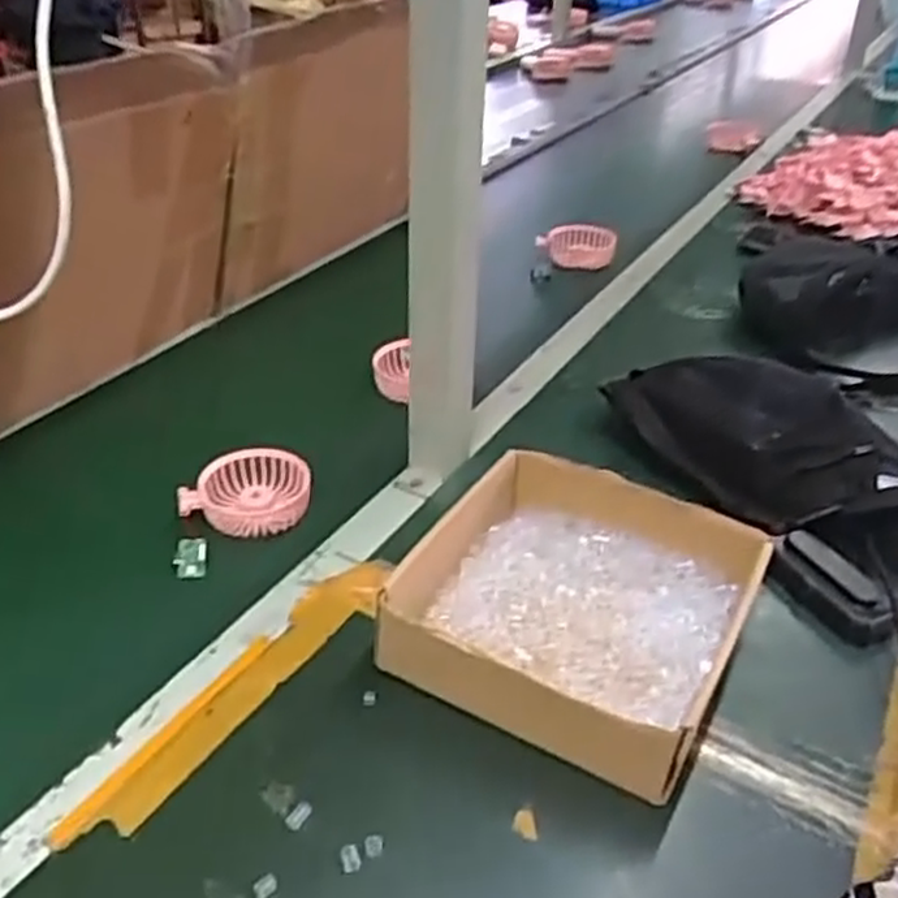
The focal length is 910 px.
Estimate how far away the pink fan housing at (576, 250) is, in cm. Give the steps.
Edge pixels: (535, 243), (616, 249)
True size ≈ 11.1 cm
Size in pixels = √((616 − 535)² + (249 − 243)²) = 81 px
Distance from the camera = focal length × true size ÷ size in pixels = 910 × 11.1 ÷ 81 = 124.7 cm
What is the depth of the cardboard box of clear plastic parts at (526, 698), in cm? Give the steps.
Edge pixels: (404, 556), (717, 688)
True size ≈ 23.4 cm
Size in pixels = √((717 − 404)² + (688 − 556)²) = 340 px
Distance from the camera = focal length × true size ÷ size in pixels = 910 × 23.4 ÷ 340 = 62.6 cm
